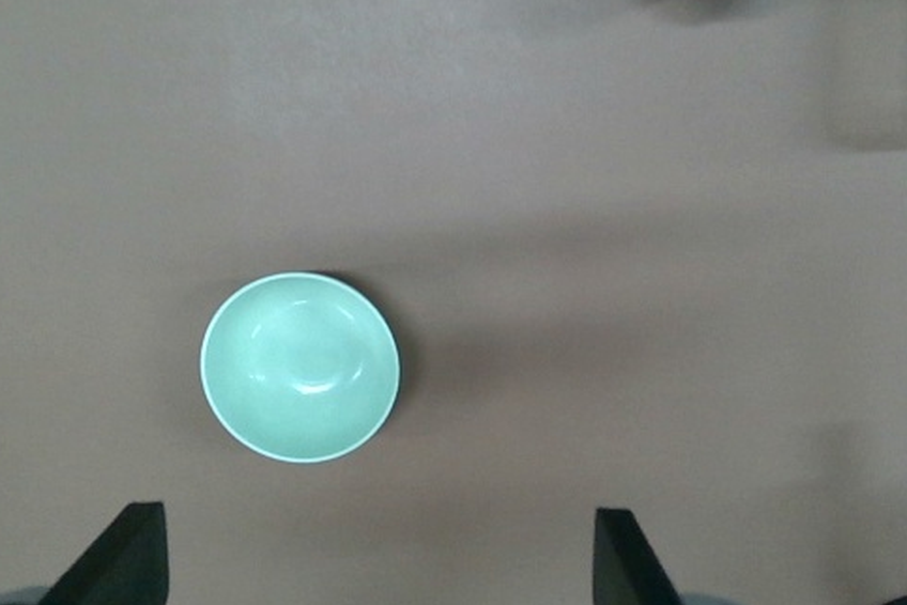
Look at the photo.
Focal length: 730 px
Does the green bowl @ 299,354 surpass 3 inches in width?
Yes.
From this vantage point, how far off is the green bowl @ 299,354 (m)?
Approx. 0.539 meters.
